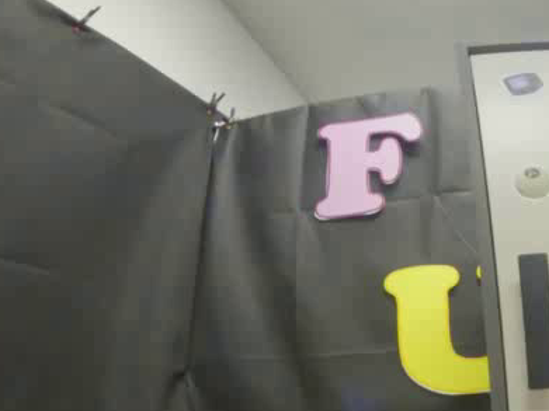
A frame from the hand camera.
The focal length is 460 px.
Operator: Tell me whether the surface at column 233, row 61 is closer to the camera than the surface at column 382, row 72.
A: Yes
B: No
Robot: A
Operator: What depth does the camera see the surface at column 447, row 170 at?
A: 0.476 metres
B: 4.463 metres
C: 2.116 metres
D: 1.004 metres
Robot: D
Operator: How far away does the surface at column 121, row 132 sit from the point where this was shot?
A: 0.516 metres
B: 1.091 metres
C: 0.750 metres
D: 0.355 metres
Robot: B
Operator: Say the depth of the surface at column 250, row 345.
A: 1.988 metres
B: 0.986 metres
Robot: B
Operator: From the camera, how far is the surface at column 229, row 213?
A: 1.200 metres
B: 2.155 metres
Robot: A
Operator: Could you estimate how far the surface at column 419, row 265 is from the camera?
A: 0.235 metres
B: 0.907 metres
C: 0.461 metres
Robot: B
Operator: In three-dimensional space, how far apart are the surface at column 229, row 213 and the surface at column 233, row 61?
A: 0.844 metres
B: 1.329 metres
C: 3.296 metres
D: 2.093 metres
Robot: B
